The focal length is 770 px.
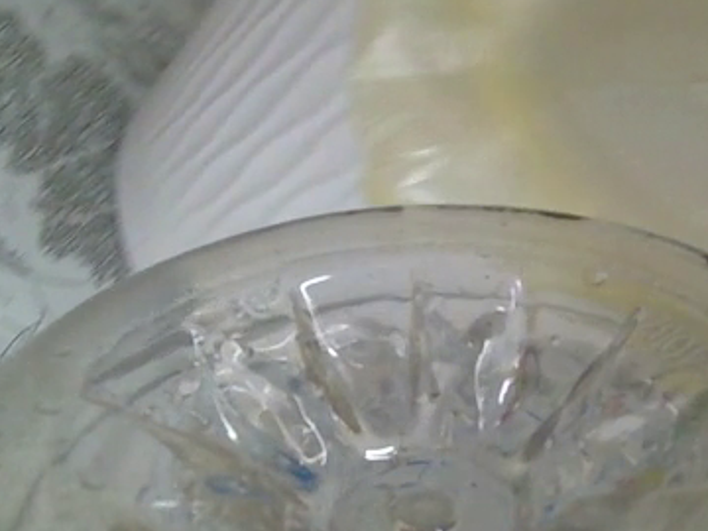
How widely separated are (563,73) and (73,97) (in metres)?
0.272

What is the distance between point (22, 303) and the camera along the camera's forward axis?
0.318m

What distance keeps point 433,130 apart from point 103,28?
273 millimetres

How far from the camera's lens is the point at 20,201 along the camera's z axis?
33.5 cm

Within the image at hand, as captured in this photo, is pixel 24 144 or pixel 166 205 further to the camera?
pixel 24 144

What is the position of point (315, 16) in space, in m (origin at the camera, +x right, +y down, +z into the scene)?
(-0.011, -0.076, 0.244)

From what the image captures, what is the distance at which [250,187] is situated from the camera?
277 millimetres

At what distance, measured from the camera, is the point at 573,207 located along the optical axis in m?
0.185

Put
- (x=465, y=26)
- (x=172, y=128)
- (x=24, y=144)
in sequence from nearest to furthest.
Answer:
(x=465, y=26) < (x=172, y=128) < (x=24, y=144)

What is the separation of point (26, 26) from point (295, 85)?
18.4 cm

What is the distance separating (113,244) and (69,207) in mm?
24

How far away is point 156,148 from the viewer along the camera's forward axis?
0.332m

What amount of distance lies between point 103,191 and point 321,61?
0.531 feet

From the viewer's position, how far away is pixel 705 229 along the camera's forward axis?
0.616ft

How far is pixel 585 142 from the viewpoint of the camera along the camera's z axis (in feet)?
0.573

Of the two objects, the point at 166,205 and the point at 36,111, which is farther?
the point at 36,111

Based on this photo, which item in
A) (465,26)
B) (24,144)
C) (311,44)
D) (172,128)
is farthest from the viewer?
(24,144)

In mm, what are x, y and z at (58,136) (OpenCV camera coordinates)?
(-132, -57, 359)

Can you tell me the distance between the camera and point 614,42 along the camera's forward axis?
0.161 m

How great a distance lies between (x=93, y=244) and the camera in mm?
349

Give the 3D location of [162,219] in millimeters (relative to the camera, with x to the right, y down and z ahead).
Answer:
(-79, -18, 327)

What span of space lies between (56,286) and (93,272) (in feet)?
0.060
